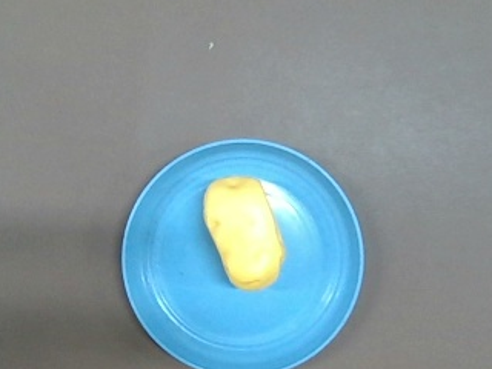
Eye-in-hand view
(1) Would the claim that the blue plate at pixel (x=229, y=331) is smaller than the yellow potato at pixel (x=240, y=222) be incorrect for the real objects?
[A] yes [B] no
Solution: [A] yes
(2) In the sentence 'the yellow potato at pixel (x=240, y=222) is ___ than the blue plate at pixel (x=229, y=331)', which word makes the sentence false, bigger or smaller?
[A] smaller [B] bigger
Solution: [B] bigger
